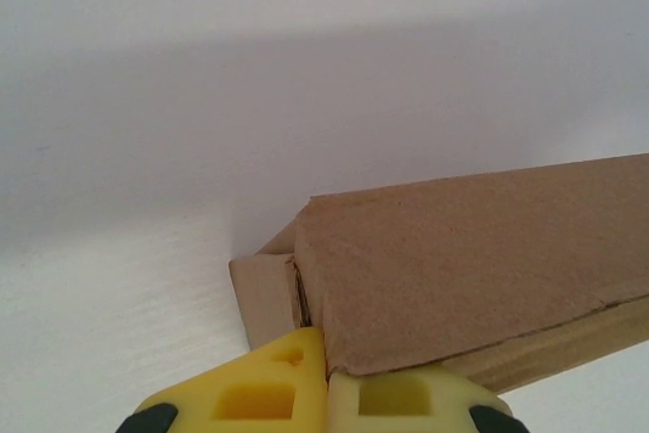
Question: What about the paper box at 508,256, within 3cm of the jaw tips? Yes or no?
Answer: no

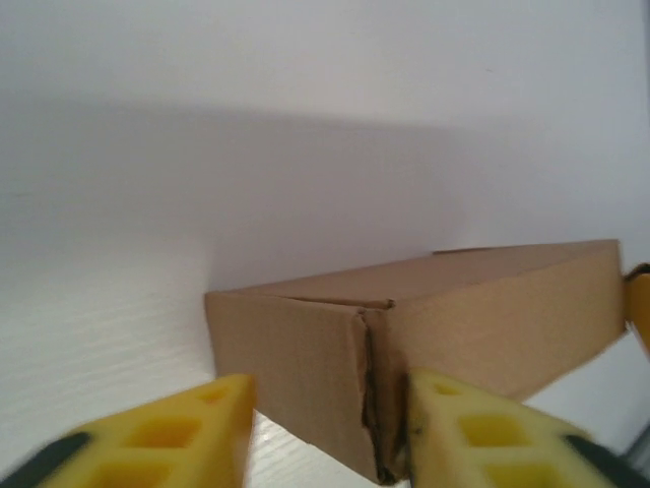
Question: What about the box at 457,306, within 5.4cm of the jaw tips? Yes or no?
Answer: yes

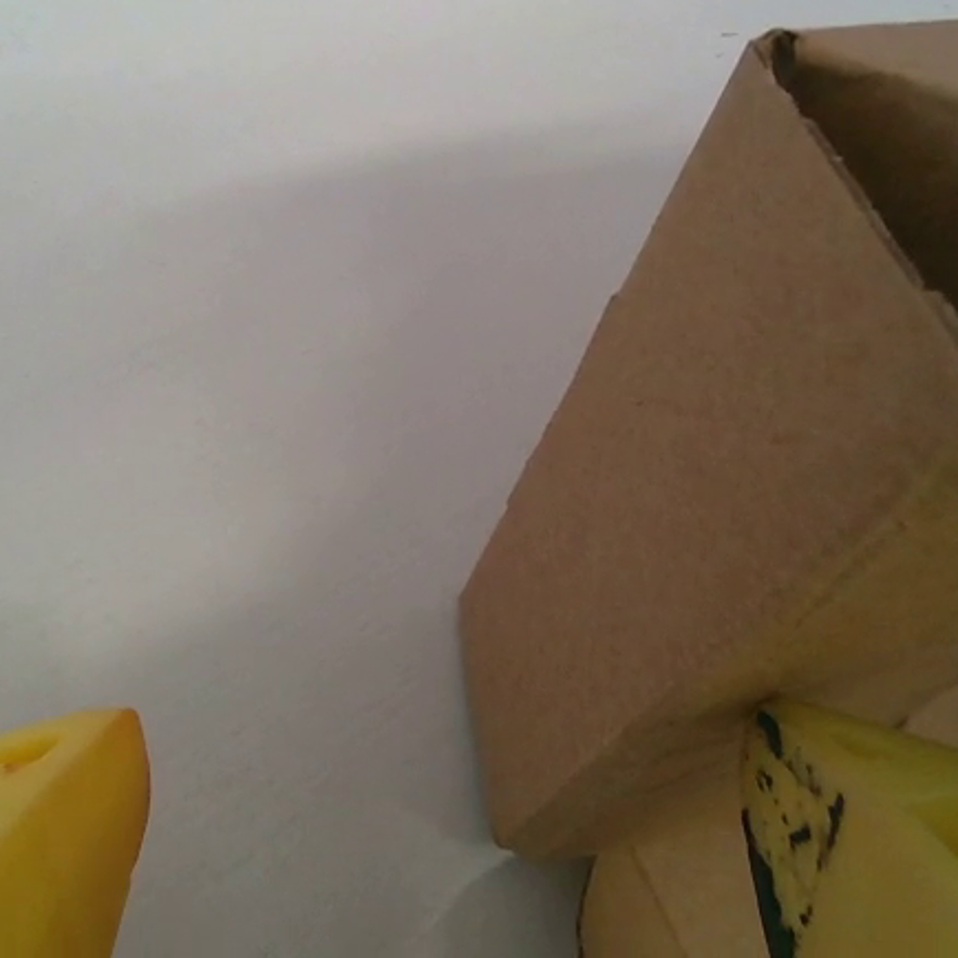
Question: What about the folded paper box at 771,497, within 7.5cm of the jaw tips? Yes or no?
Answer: yes

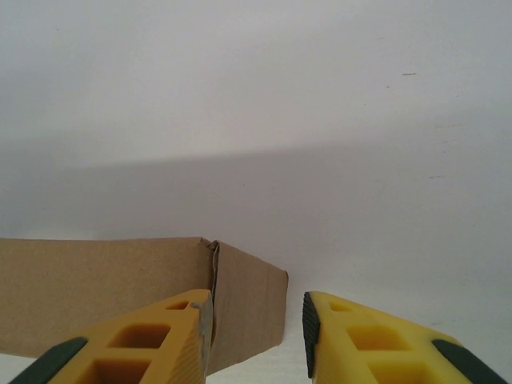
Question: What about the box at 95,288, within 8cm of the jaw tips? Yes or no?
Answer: yes

